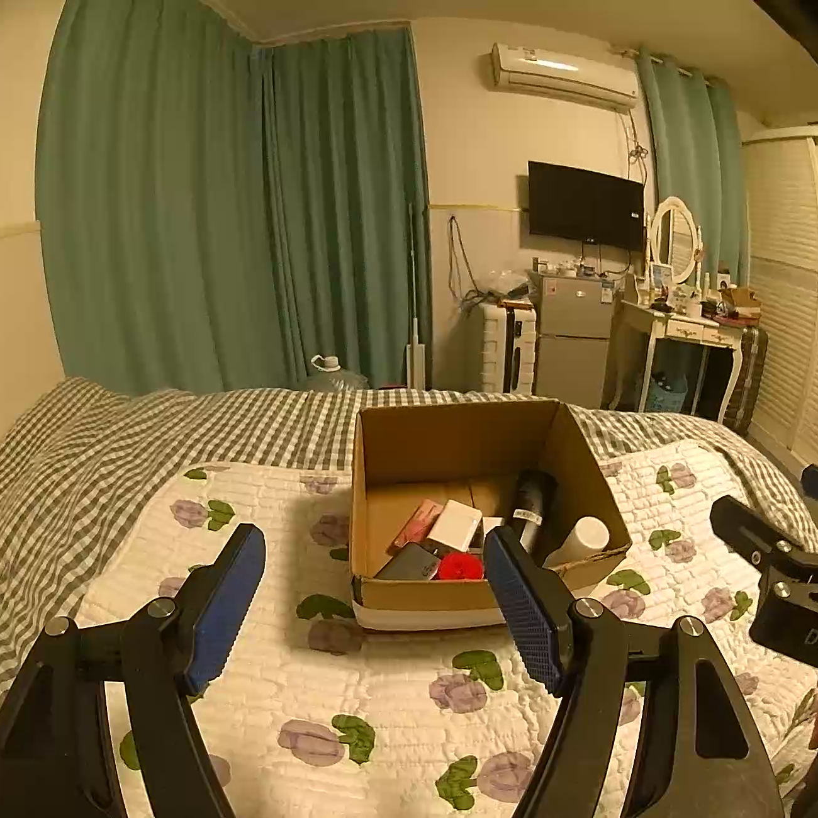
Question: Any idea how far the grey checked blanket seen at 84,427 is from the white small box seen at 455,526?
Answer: 65.1 centimeters

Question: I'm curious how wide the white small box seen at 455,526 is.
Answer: 3.8 centimeters

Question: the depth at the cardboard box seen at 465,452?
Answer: 41.2 centimeters

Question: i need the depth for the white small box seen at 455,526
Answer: 35.3 centimeters

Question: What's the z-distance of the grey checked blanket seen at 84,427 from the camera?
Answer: 56.8 centimeters

